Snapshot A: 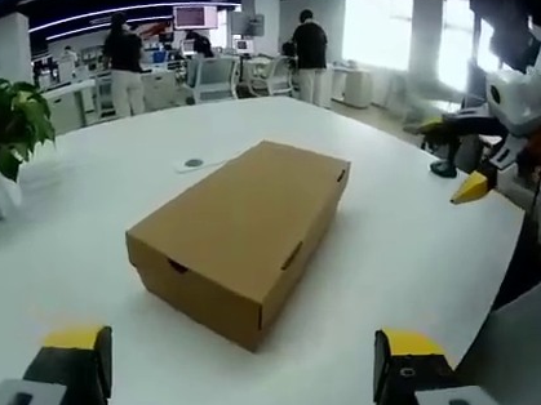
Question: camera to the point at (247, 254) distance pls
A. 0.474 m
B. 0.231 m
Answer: B

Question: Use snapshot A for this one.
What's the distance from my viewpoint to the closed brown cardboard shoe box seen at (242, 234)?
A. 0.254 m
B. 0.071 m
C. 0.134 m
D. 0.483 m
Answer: A

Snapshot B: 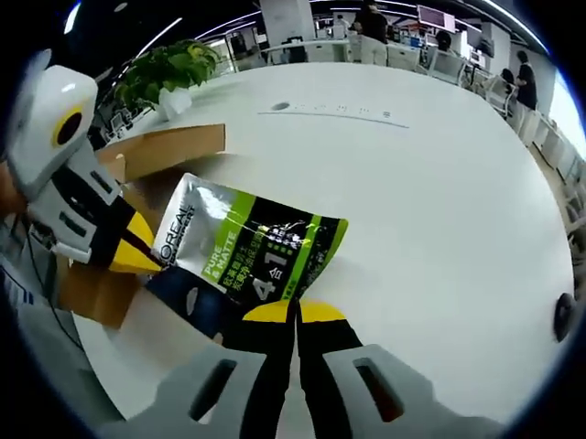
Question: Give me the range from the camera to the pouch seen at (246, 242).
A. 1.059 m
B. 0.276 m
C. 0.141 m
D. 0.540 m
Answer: C

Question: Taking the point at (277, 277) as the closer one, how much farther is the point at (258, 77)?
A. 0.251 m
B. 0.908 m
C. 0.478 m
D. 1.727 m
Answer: C

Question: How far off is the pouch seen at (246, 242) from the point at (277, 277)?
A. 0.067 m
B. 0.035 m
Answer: B

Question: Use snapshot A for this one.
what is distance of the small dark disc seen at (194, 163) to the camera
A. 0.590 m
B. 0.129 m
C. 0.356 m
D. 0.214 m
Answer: A

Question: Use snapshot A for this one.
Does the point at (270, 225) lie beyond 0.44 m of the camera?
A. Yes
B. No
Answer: B

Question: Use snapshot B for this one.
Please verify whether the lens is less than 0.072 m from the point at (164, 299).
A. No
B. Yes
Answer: A

